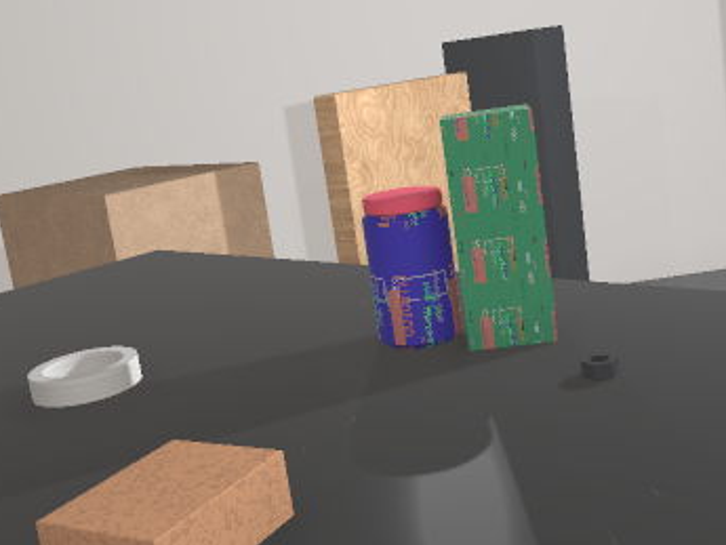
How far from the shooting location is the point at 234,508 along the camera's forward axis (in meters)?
0.558

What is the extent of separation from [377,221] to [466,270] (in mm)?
94

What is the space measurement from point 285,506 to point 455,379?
0.248 meters

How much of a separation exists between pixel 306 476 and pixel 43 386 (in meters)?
0.349

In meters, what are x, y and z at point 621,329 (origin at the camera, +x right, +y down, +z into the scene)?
(0.235, 0.051, 0.871)

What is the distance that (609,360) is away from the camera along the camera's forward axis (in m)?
0.755

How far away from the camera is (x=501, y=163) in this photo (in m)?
0.832

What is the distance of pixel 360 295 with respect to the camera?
114.5cm

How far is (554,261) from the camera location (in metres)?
2.621

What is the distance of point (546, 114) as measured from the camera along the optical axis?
8.336 feet

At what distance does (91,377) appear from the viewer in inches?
35.19

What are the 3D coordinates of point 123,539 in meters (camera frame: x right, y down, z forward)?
(-0.126, 0.140, 0.515)

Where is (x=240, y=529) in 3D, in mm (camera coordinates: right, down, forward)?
(-70, 148, 563)

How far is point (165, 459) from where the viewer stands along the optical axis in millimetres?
611

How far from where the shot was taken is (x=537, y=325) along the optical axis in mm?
862
